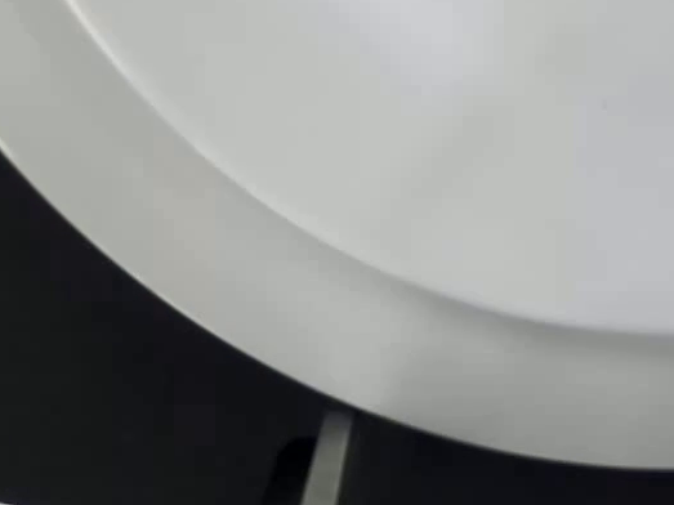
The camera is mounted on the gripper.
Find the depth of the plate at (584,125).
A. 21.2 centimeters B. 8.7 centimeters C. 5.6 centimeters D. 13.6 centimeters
D
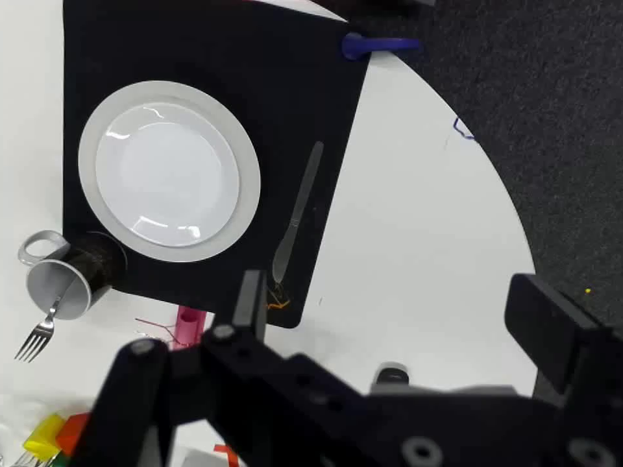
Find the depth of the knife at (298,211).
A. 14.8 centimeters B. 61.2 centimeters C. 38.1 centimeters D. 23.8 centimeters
B
